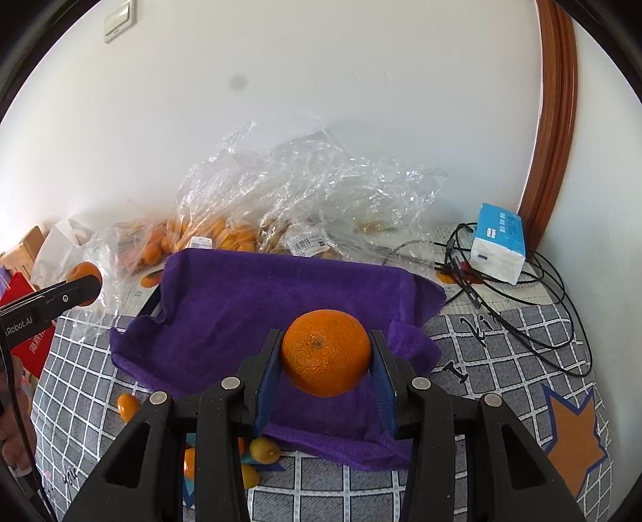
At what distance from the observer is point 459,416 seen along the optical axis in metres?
0.06

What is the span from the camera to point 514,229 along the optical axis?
31.2 centimetres

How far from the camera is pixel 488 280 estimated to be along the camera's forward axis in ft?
1.04

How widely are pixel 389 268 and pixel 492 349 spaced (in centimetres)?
16.6

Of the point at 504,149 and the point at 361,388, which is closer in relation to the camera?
the point at 361,388

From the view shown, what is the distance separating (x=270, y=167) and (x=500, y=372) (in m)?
0.42

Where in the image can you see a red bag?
[41, 343]

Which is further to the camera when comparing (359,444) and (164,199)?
(164,199)

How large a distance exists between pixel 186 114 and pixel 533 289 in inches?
25.58

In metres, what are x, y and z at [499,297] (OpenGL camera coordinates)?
(0.249, -0.034, -0.291)

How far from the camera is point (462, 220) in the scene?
43.2 centimetres

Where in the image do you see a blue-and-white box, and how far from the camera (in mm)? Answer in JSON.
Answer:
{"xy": [500, 243], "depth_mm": 287}

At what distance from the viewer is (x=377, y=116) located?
324 millimetres

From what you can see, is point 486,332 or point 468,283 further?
point 468,283

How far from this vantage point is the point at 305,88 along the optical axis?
0.975 feet

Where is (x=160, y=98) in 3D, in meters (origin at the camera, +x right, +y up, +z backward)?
(-0.292, 0.308, -0.280)

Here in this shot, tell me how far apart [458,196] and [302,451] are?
0.46 metres

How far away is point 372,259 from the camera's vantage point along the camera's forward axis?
328 mm

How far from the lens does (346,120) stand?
331 mm
